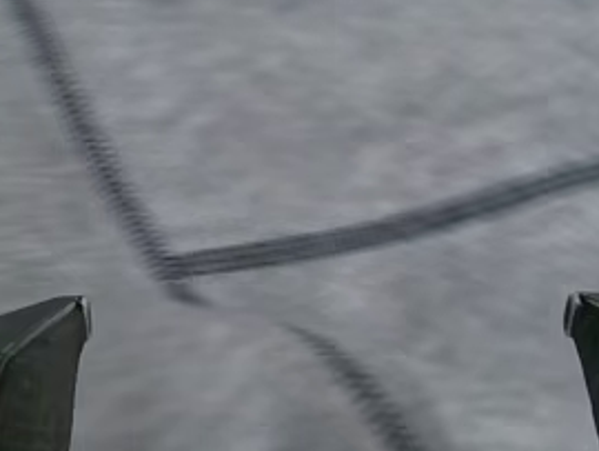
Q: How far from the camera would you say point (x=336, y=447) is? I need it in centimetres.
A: 14.4 centimetres.
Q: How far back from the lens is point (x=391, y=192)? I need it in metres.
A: 0.191 metres.
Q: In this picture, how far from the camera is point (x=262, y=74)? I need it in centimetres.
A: 20.5 centimetres.
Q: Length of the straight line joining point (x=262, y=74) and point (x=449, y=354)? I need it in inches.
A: 3.2 inches.
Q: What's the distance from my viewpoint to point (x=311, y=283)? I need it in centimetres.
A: 17.6 centimetres.
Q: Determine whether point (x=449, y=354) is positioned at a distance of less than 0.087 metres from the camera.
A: Nope.
